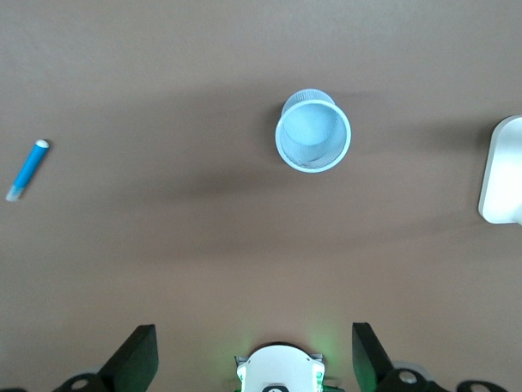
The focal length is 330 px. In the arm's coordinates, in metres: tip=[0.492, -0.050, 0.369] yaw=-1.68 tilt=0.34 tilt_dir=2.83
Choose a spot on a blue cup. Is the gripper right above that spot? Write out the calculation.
Blue cup: at (312, 131)
Where the gripper would land: (281, 159)
Gap right in the picture ~ 0.042 m
Gap up in the picture ~ 0.015 m
Picture right, in the arm's axes = (cos(yaw), sin(yaw)) = (cos(-1.68), sin(-1.68)) = (-0.109, -0.994)
Picture up, in the arm's axes = (-sin(yaw), cos(yaw)) = (0.994, -0.109)
Move = gap right * picture right + gap up * picture up = 0.042 * (-0.109, -0.994) + 0.015 * (0.994, -0.109) = (0.010, -0.043) m
New position = tip + move = (0.492, -0.050) + (0.010, -0.043) = (0.502, -0.093) m
Distance to move = sqrt(0.010**2 + (-0.043)**2) = 0.044 m
Lined up (within 0.02 m)? 0.044 >= 0.02, so no
